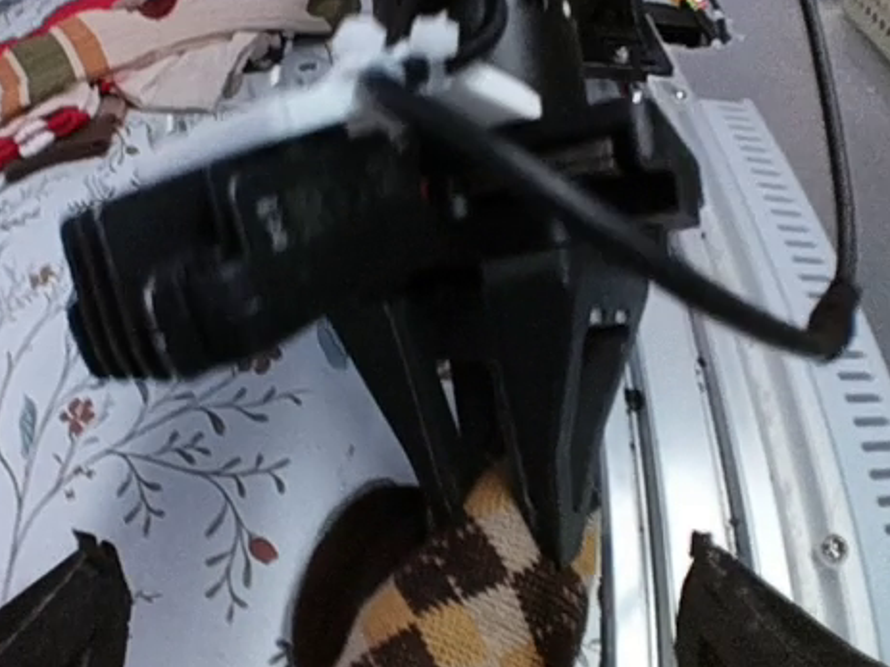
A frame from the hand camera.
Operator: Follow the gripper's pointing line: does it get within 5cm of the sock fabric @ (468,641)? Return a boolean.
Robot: True
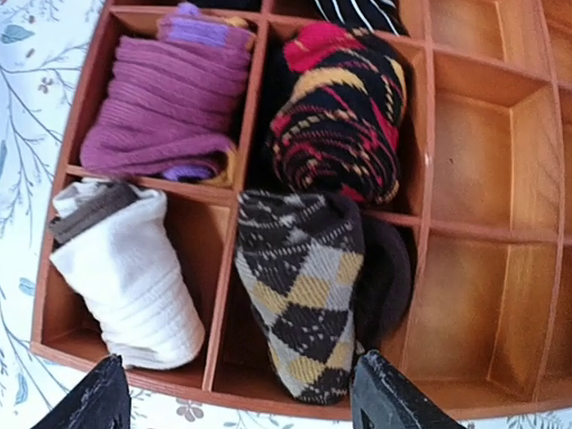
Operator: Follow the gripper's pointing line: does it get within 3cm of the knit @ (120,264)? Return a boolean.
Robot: False
